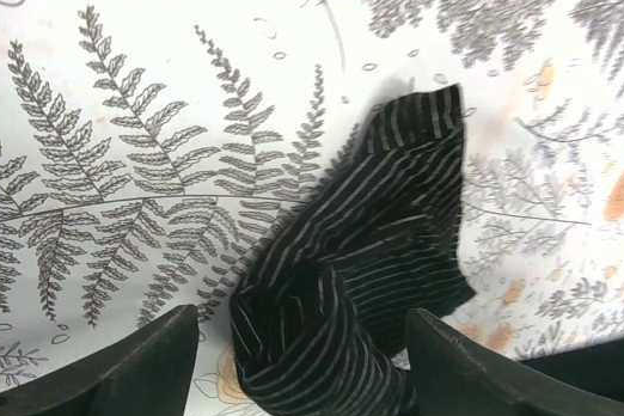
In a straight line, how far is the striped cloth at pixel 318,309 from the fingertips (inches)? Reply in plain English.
Measured from the fingertips, the striped cloth at pixel 318,309 is 0.7 in away.

